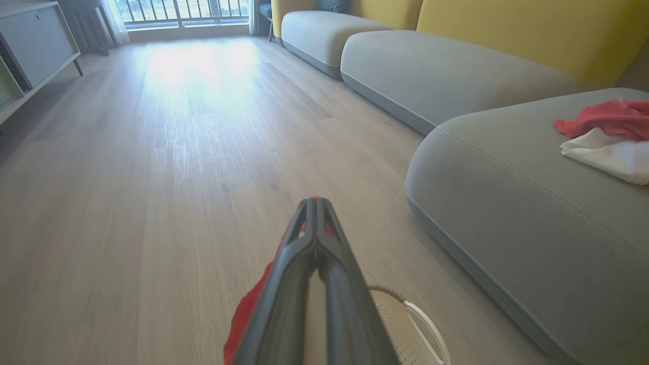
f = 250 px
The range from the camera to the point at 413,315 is 0.4 m.
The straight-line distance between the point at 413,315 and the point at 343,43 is 1.7 m.
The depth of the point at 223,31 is 3.0 m.
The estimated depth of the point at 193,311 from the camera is 0.6 m.
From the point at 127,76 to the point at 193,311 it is 2.0 m.
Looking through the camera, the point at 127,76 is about 1.8 m away.
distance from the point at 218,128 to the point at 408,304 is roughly 1.2 m
